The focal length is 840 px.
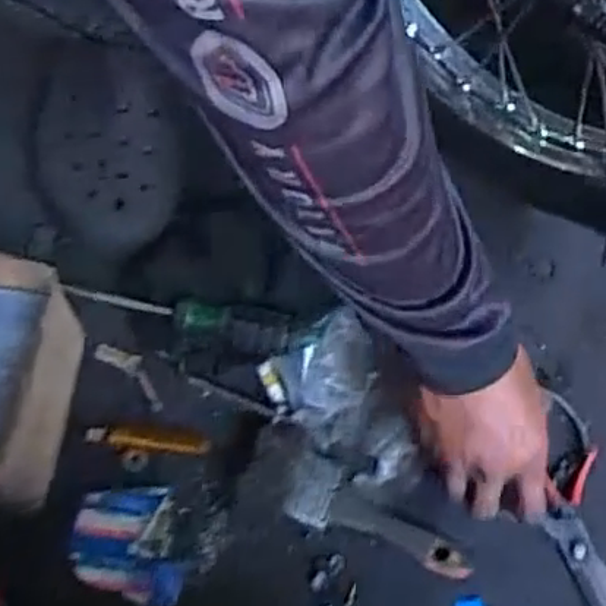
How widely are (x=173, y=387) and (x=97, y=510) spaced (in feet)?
0.325

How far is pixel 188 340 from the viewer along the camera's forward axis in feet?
1.986

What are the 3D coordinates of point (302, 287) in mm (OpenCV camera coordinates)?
(0, -12, 638)

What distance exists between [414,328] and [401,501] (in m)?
0.186

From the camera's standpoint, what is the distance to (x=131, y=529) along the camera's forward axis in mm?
585

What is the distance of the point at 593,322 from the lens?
2.103 feet

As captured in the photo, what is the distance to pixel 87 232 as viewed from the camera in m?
0.642

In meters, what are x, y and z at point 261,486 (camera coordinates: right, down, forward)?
(-0.028, 0.126, 0.592)

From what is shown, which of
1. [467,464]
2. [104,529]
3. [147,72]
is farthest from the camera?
[147,72]

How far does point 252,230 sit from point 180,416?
0.483ft

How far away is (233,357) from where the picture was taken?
60.9 centimetres

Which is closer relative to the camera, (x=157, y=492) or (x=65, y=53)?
(x=157, y=492)

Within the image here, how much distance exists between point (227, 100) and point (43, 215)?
16.71 inches

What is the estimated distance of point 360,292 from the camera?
43.3 centimetres

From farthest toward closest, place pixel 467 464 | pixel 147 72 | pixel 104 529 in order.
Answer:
pixel 147 72 > pixel 104 529 > pixel 467 464

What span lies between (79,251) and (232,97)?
0.374 m

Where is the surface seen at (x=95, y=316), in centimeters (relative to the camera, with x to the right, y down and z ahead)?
(-15.3, 1.0, 63.9)

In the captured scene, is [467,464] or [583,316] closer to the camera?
[467,464]

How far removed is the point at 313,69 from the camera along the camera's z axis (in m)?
0.293

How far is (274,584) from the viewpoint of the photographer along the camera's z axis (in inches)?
22.46

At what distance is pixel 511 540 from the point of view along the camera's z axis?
1.906ft

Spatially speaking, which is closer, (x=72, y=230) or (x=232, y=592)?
(x=232, y=592)

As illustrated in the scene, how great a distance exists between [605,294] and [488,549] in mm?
217
